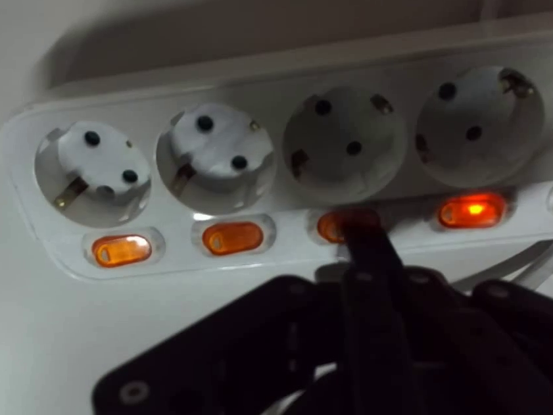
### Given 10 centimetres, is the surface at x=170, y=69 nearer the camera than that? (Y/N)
N

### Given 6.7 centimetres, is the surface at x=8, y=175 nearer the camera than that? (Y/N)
N

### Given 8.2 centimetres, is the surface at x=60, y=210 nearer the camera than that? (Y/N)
N

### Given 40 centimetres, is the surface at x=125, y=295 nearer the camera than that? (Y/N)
Y

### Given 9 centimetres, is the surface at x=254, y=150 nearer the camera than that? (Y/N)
N

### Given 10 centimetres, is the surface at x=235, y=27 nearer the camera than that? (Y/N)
N

